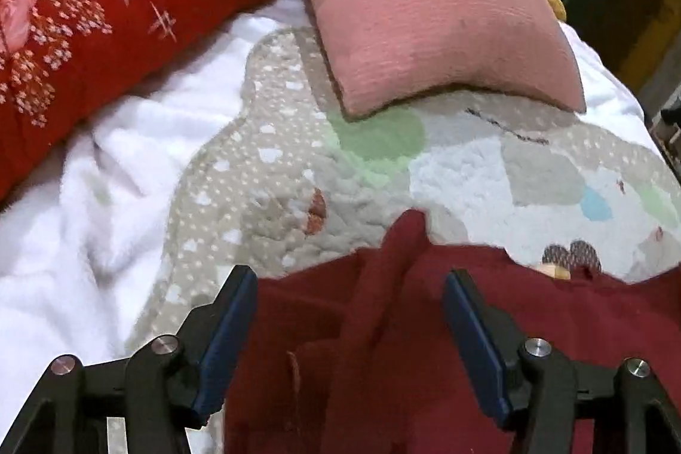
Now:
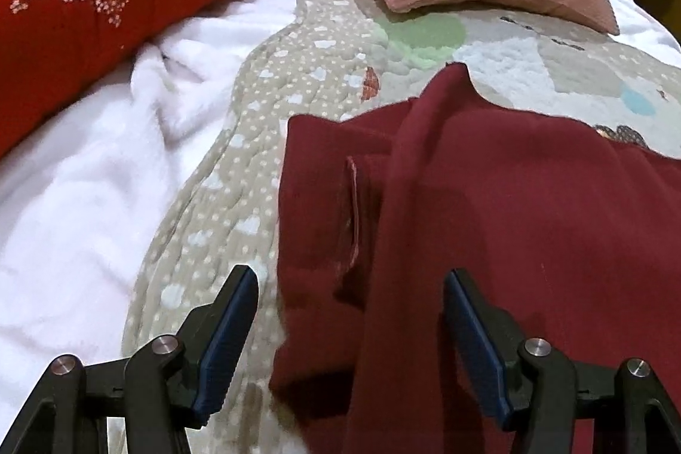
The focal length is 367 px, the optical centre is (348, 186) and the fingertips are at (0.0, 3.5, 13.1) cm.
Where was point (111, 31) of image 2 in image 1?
[36, 132]
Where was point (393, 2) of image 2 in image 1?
[351, 106]
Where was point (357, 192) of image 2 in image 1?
[300, 402]
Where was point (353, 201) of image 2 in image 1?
[293, 409]
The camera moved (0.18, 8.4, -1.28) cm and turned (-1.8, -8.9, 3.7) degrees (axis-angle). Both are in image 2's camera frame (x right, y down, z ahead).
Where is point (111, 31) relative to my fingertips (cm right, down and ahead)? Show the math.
Match in image 1: (36, 132)
Lens distortion: too large to triangulate
Depth ≈ 20.7 cm
Right of the camera ≈ -17.1 cm
Down from the camera ≈ -11.2 cm
Offset = (right, down, depth) - fingertips = (-17.1, -11.2, 20.7) - (0.0, 3.5, 13.1) = (-17.1, -14.7, 7.6) cm
If I closed now, would that point be between the fingertips? no
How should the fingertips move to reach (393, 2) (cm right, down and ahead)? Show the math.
Match in image 1: (351, 106)
Lens distortion: too large to triangulate
Depth ≈ 28.6 cm
Right of the camera ≈ 3.8 cm
Down from the camera ≈ -15.8 cm
Offset = (right, down, depth) - fingertips = (3.8, -15.8, 28.6) - (0.0, 3.5, 13.1) = (3.8, -19.3, 15.5) cm
If I closed now, would that point be between the fingertips? no
